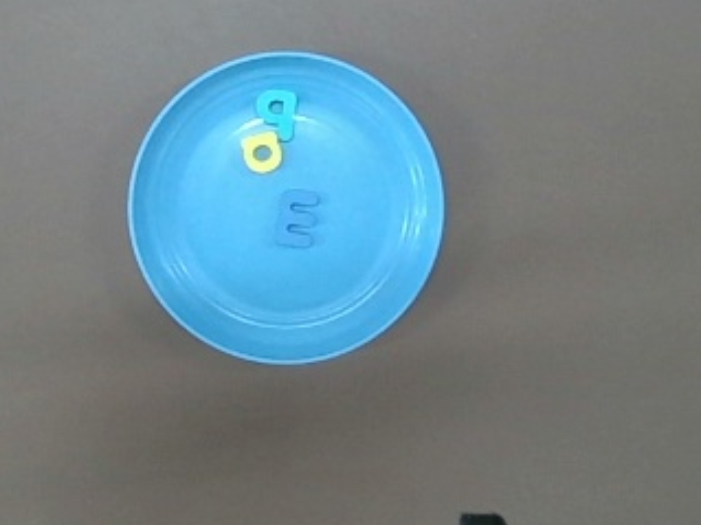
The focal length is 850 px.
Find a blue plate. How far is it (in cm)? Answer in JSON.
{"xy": [284, 247], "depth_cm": 55.5}
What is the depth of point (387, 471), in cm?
58.1
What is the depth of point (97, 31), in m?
0.545
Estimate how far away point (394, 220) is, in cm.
55.0
